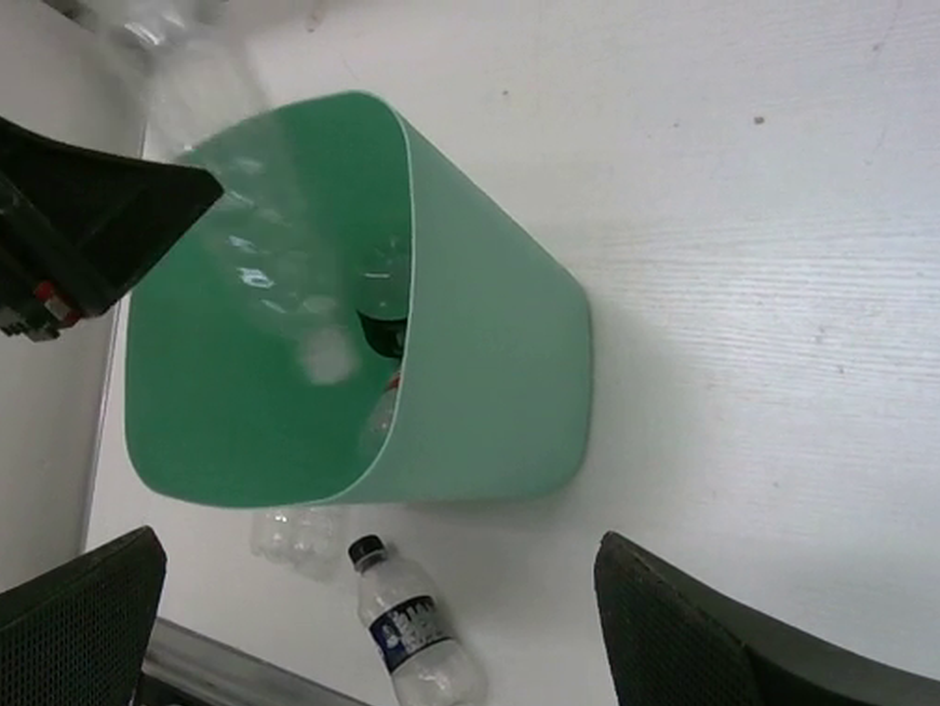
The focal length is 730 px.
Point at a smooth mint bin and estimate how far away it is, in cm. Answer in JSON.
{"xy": [231, 427], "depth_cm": 47.3}
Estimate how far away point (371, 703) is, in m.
0.635
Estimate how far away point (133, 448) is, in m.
0.423
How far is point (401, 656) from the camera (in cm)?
55.1
